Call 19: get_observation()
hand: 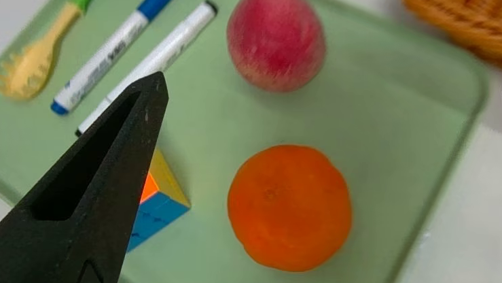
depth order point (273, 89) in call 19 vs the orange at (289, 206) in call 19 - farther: point (273, 89) in call 19
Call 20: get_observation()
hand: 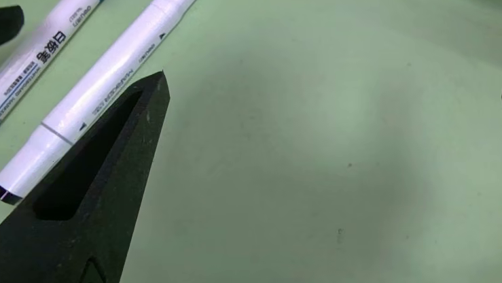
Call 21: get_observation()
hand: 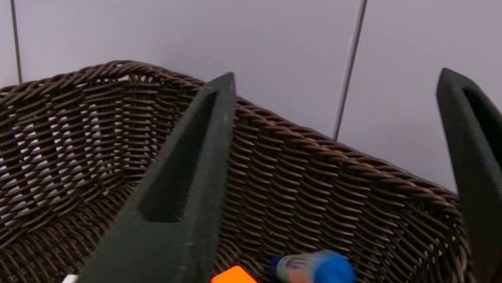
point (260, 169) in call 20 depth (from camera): 8.5 in
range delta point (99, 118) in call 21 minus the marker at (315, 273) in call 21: 3.8 in
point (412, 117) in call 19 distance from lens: 12.5 in
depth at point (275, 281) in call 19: 11.9 in
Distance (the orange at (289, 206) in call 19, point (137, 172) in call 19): 5.9 in
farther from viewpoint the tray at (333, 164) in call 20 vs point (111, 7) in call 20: point (111, 7) in call 20
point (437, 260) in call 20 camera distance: 7.7 in
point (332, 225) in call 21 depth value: 11.5 in
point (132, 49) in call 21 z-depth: 15.8 in
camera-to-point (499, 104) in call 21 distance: 8.6 in
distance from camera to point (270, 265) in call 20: 8.0 in
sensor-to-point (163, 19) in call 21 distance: 14.3 in
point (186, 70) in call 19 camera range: 14.5 in
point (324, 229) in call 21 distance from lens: 11.7 in
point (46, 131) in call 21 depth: 13.0 in
